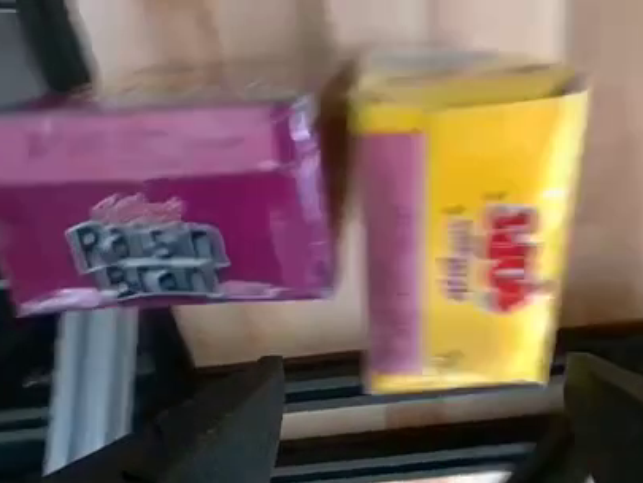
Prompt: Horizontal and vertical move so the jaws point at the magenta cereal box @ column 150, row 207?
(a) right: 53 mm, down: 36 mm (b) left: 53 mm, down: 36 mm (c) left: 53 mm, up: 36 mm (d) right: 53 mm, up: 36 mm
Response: c

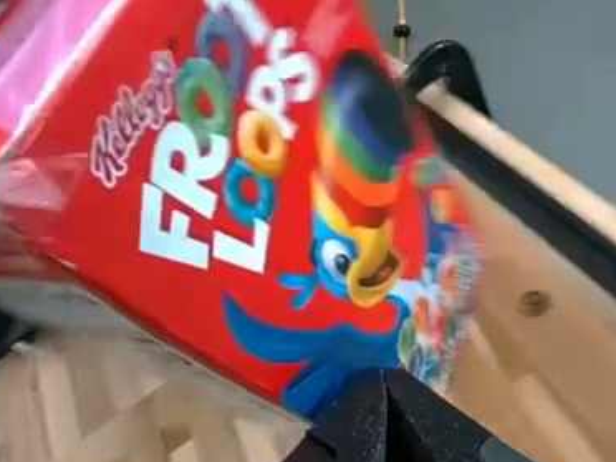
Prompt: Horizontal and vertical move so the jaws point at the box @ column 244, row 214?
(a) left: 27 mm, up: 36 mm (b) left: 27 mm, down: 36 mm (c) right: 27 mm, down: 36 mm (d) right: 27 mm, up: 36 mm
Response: a

